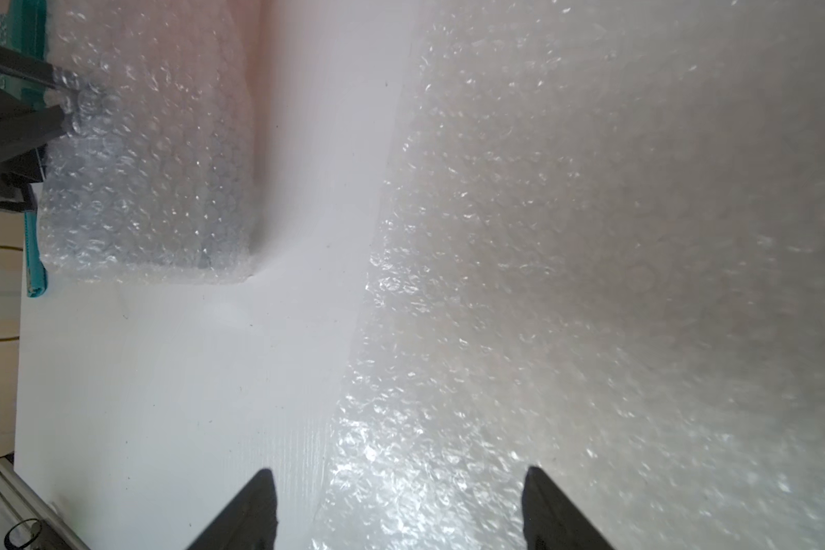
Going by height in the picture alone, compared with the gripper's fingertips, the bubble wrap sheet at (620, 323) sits higher.
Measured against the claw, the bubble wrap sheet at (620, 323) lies right.
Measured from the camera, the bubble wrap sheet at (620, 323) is 146 mm away.
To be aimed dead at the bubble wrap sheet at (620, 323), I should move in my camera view up.
